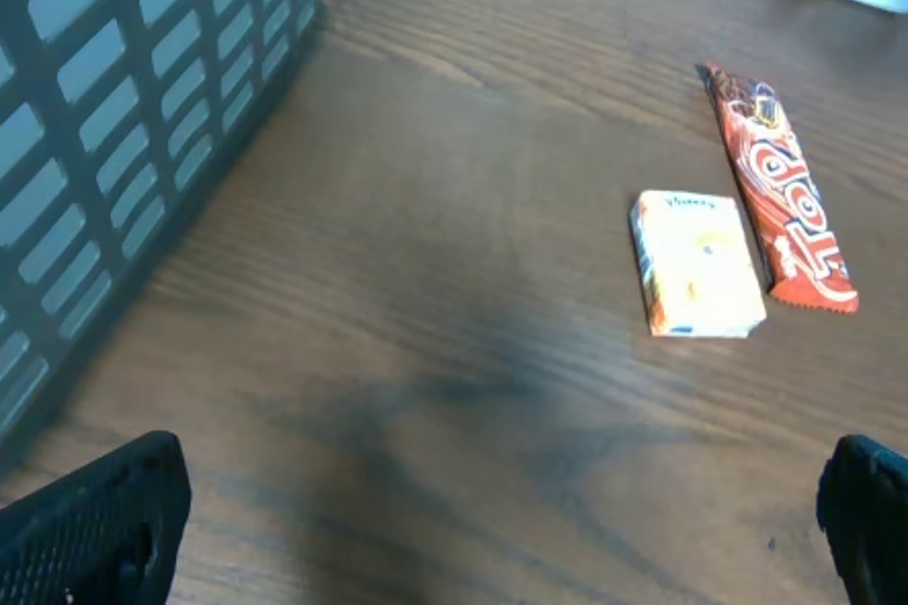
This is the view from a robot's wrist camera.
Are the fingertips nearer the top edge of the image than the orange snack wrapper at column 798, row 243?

No.

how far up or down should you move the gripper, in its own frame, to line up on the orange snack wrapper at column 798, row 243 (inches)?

3.5 in down.

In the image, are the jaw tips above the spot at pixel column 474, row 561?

Yes.

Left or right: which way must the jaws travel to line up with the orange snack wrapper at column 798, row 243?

Right.

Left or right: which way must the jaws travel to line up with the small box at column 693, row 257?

Right.

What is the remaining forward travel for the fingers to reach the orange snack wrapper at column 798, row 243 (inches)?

9.8 in.

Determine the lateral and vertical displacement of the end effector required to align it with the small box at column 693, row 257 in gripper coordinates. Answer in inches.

3.7 in right, then 3.1 in down.

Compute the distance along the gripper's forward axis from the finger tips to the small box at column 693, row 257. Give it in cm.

21.8 cm.

